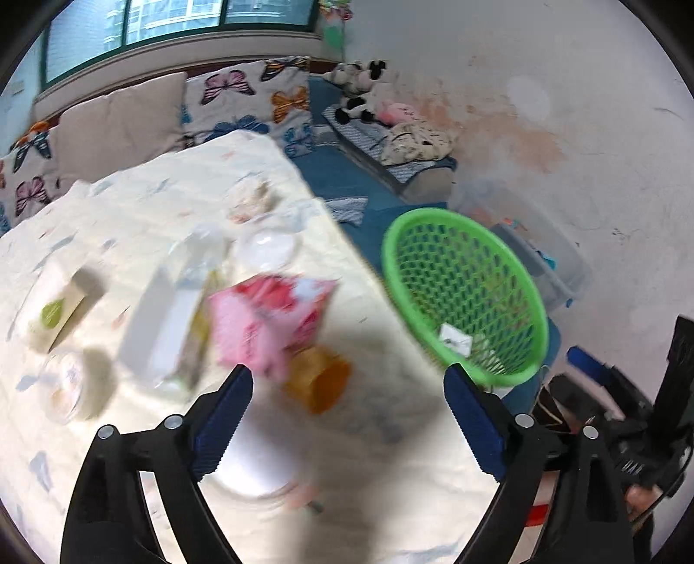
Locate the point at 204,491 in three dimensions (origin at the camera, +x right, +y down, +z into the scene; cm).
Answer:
(-9.9, 13.7, 12.9)

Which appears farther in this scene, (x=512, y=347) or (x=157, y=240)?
(x=512, y=347)

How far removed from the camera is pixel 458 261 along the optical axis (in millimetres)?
438

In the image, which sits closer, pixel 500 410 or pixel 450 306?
pixel 500 410

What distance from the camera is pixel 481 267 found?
1.378 feet

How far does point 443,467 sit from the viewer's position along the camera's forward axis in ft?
0.564

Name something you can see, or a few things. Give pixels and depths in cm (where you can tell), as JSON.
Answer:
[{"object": "pink wrapper", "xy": [269, 317], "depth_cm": 17.3}, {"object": "small carton", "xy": [57, 313]}, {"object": "orange cup", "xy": [319, 382], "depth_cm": 17.7}, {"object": "white cup", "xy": [256, 456], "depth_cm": 15.6}, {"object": "white box", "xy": [161, 321], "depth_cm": 19.7}, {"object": "cream-covered table", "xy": [109, 217]}]

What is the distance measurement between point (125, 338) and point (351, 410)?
0.600 ft

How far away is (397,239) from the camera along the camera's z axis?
0.317 meters

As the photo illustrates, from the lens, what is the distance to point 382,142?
0.951 metres

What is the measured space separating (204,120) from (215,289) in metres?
0.957

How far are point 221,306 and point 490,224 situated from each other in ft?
2.184

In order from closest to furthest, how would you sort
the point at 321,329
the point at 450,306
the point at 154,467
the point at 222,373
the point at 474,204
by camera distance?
1. the point at 154,467
2. the point at 222,373
3. the point at 321,329
4. the point at 450,306
5. the point at 474,204

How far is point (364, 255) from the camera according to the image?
0.734m

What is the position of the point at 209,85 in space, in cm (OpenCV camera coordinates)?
(-52.0, -80.1, 68.1)

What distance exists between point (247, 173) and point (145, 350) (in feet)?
0.977

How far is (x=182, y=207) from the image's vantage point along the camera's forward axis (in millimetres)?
291

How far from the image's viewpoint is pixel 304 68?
33.18 inches
